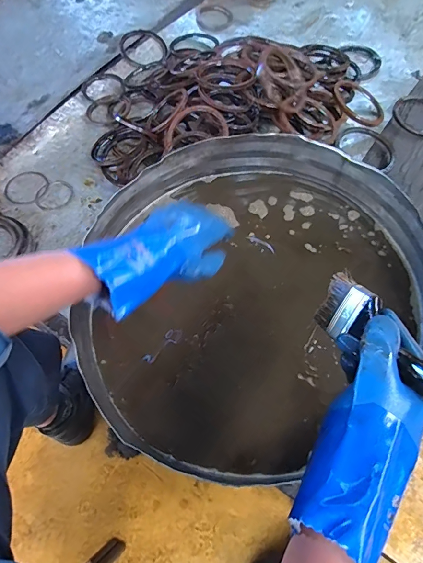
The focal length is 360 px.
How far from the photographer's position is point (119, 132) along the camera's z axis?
1101mm

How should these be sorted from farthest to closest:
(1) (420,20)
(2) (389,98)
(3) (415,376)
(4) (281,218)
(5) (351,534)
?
(1) (420,20) > (2) (389,98) > (4) (281,218) > (3) (415,376) > (5) (351,534)

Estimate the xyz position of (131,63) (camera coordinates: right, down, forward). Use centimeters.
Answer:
(-28.1, -76.7, 126.4)

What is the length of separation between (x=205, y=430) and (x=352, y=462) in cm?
30.4

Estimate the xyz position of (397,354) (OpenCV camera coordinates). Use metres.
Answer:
(0.173, 0.069, 0.334)

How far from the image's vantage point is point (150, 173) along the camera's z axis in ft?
2.062

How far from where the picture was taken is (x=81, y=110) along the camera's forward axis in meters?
1.167

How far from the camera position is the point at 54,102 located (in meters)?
1.244

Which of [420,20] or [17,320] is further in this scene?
[420,20]

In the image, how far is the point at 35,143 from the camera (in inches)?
43.86

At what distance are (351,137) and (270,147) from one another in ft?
1.817

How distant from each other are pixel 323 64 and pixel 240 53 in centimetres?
28.5

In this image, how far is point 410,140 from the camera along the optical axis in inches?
42.95

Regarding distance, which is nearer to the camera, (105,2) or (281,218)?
(281,218)

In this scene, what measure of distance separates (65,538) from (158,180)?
735mm

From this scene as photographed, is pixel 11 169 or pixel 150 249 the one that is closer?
pixel 150 249

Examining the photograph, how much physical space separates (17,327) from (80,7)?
1.706m

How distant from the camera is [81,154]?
3.657 ft

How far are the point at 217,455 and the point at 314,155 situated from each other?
53.3 centimetres

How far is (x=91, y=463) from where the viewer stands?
76.8 centimetres

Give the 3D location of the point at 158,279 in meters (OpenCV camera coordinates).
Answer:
(-0.061, -0.002, 0.408)

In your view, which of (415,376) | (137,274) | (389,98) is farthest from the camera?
(389,98)

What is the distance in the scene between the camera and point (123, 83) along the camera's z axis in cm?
121.1
